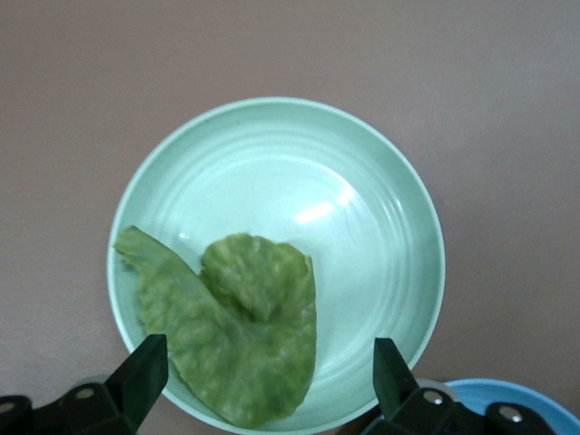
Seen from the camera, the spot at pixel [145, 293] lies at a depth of 8.1 in.
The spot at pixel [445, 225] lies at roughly 10.2 in from the camera.
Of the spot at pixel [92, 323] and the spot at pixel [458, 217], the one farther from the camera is the spot at pixel [458, 217].
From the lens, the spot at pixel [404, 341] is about 8.9 in away.
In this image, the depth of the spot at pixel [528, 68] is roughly 11.5 in.
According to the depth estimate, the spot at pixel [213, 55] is 10.1 in from the camera.
